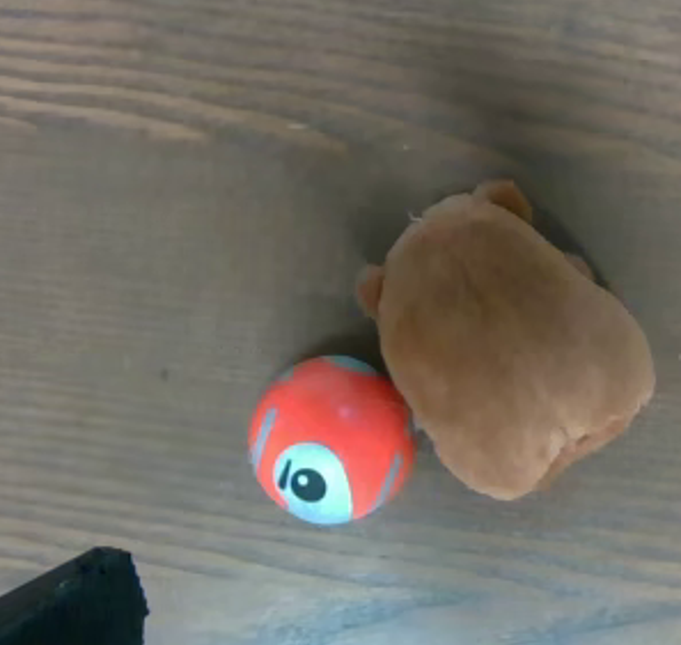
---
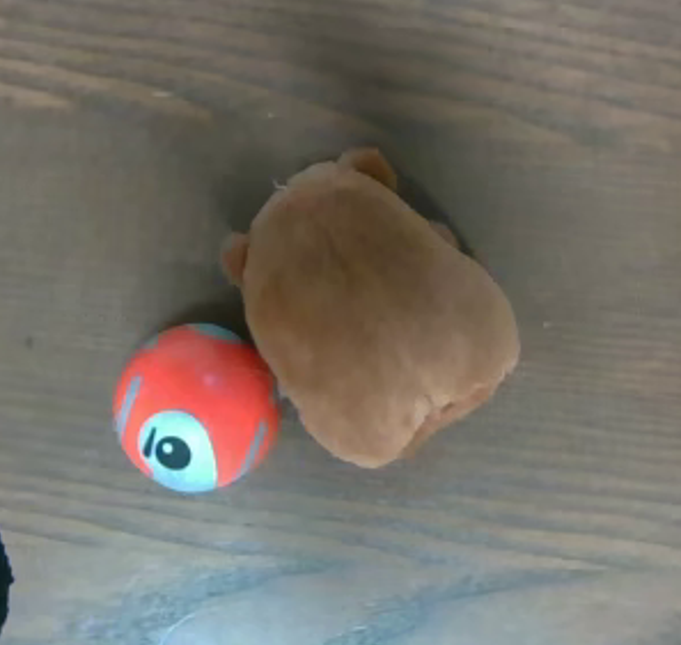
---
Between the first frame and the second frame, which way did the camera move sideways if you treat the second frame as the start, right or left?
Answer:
Left
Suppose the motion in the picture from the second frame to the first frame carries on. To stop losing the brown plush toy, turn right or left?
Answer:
Right
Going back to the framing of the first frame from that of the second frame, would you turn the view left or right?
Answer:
Left
